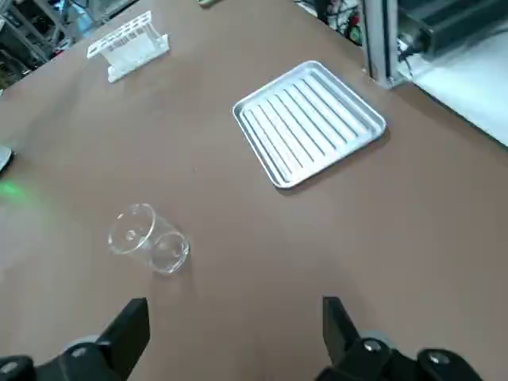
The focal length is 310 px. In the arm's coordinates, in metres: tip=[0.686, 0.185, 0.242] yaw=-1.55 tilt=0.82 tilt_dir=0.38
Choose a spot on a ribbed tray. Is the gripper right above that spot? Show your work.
Ribbed tray: at (309, 125)
Going straight down, the gripper lands at: (326, 362)
Gap right in the picture: about 0.025 m (measured in the arm's xy plane; from this camera angle, the point appears left of the landing spot)
Gap up in the picture: about 0.365 m
Picture right, in the arm's axes = (cos(yaw), sin(yaw)) = (cos(-1.55), sin(-1.55)) = (0.021, -1.000)
Picture up, in the arm's axes = (-sin(yaw), cos(yaw)) = (1.000, 0.021)
Move = gap right * picture right + gap up * picture up = 0.025 * (0.021, -1.000) + 0.365 * (1.000, 0.021) = (0.366, -0.017) m
Goal = tip + move = (0.686, 0.185) + (0.366, -0.017) = (1.052, 0.168) m
Length of the move = sqrt(0.366^2 + (-0.017)^2) = 0.366 m
Lined up (within 0.02 m)? 0.366 >= 0.02, so no
